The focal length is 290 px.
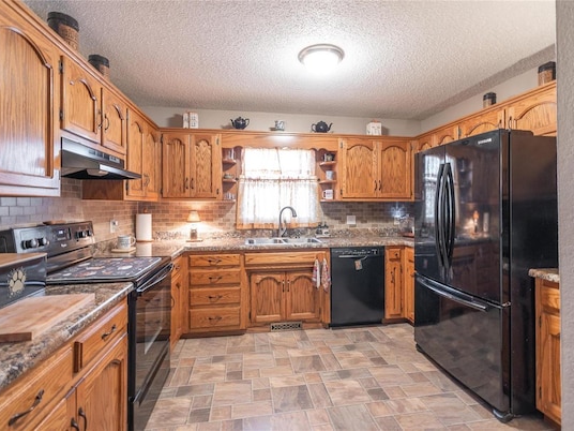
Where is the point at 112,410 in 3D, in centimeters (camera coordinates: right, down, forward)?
(-79, 88, 132)

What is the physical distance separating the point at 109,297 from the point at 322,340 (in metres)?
2.08

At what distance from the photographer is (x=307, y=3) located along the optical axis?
1.65 meters

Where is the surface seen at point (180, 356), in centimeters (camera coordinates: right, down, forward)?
(-92, 122, 252)

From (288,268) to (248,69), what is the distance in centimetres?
191

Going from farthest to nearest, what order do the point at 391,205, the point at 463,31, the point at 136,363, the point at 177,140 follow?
the point at 391,205, the point at 177,140, the point at 463,31, the point at 136,363

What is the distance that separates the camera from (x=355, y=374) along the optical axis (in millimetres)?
2211

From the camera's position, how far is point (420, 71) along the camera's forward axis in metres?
2.47

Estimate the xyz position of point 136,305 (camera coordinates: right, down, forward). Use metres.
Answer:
(-0.80, 0.48, 1.56)

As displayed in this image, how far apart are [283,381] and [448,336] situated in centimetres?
127

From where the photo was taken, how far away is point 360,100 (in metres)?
3.15

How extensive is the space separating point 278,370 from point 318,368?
0.32m

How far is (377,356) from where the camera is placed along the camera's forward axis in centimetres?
249

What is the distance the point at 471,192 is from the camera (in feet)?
6.17

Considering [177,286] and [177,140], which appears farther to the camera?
[177,140]

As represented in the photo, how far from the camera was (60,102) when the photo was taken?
57.8 inches

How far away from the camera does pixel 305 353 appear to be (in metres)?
2.55

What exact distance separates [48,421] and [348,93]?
3.11m

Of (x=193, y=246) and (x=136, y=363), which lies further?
(x=193, y=246)

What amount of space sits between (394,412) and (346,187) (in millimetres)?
2251

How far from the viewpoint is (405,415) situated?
1.77 m

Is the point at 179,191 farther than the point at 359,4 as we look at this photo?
Yes

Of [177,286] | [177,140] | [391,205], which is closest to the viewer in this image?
[177,286]
